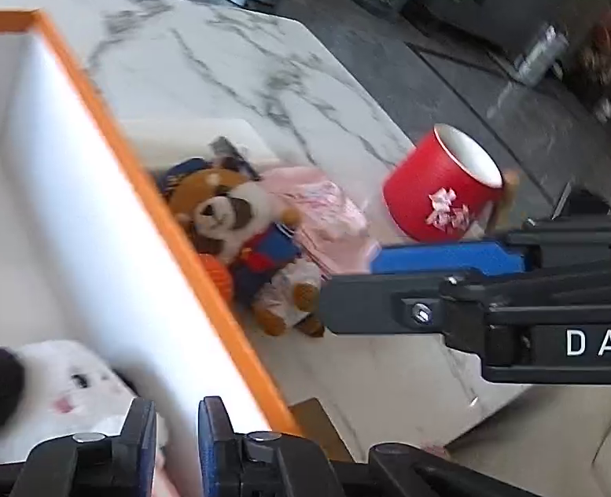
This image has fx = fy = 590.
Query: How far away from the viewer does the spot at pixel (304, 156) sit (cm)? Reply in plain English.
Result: The distance between the lens and the spot at pixel (304, 156) is 56.5 cm.
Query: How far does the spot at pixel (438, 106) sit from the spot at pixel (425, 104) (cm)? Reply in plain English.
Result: The vector from the spot at pixel (425, 104) to the spot at pixel (438, 106) has a length of 9.6 cm.
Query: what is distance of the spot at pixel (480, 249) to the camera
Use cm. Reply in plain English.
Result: The spot at pixel (480, 249) is at a depth of 21.3 cm.
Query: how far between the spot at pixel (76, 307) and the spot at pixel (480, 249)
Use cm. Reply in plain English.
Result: The real-world distance between the spot at pixel (76, 307) and the spot at pixel (480, 249) is approximately 21.6 cm.
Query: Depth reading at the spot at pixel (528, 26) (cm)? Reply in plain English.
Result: The image puts the spot at pixel (528, 26) at a depth of 341.4 cm.
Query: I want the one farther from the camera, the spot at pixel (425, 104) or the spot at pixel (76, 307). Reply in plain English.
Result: Comparing the spot at pixel (76, 307) and the spot at pixel (425, 104), the more distant object is the spot at pixel (425, 104).
